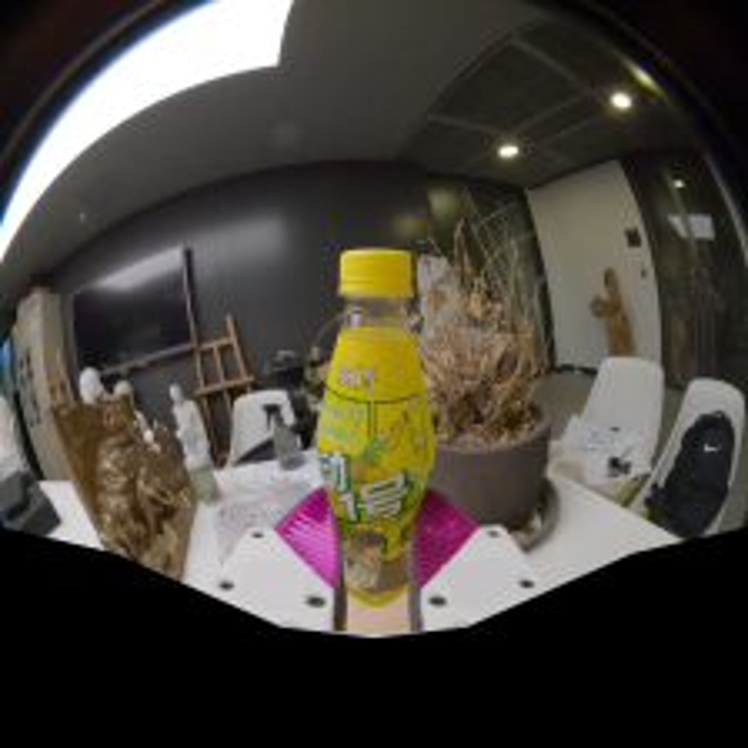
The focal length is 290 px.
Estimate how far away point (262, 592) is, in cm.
6.2
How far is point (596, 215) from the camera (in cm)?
229.4
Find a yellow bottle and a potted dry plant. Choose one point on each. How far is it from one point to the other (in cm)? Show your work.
Yellow bottle: pixel (375, 432), depth ≈ 9.9 cm
Potted dry plant: pixel (485, 338), depth ≈ 45.0 cm
Difference across the image ≈ 19.6 cm
Depth difference = 45.0 - 9.9 = 35.1 cm
Straight-line distance = √(difference across the image² + depth difference²) = √(19.6² + 35.1²) = 40.2 cm
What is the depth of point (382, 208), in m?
2.359
